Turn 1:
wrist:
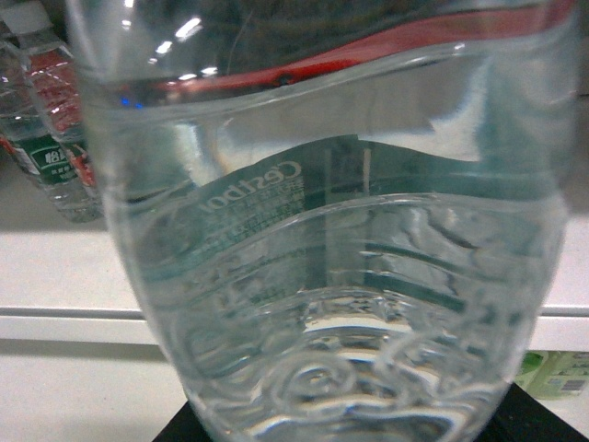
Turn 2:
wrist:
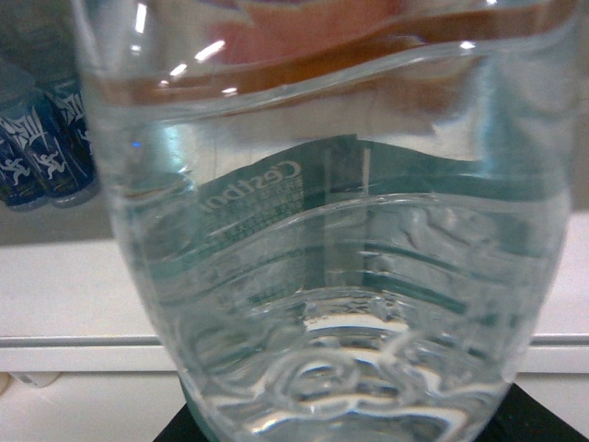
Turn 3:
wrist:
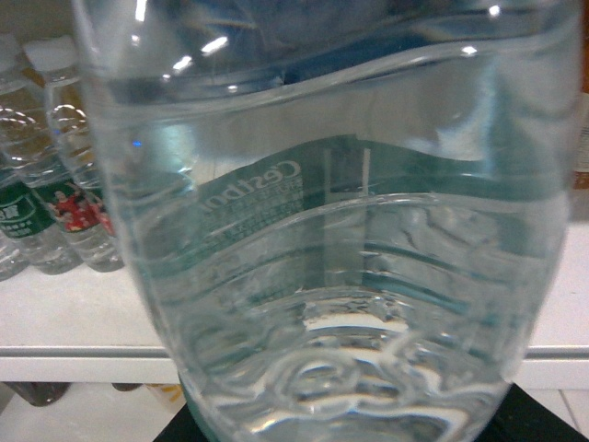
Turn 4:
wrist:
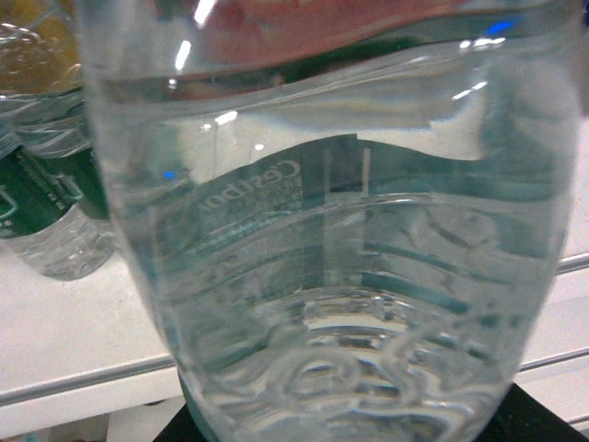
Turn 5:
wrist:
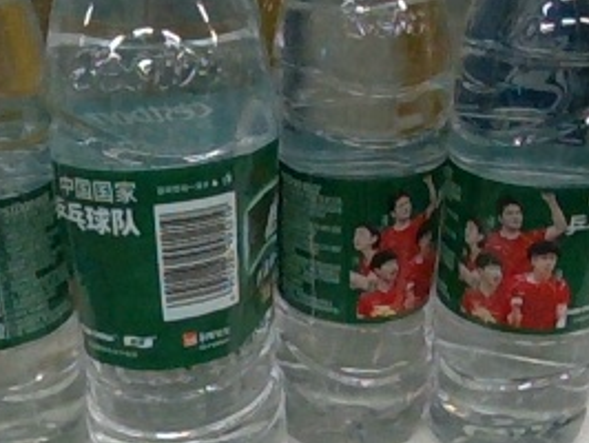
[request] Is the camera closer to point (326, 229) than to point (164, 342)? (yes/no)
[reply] No
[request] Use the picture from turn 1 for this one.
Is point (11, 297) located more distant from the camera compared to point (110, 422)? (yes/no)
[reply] No
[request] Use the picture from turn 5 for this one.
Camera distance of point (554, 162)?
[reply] About 0.284 m.
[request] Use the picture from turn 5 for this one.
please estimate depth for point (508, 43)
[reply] I'd estimate 0.282 m.
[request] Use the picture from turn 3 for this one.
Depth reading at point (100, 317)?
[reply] I'd say 0.355 m.
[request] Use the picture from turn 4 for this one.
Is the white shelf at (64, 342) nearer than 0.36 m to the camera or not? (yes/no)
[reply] Yes
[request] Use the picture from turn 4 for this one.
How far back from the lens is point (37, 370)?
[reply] 0.252 m or so.
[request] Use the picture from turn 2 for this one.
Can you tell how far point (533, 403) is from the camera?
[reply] The camera is 0.068 m from point (533, 403).
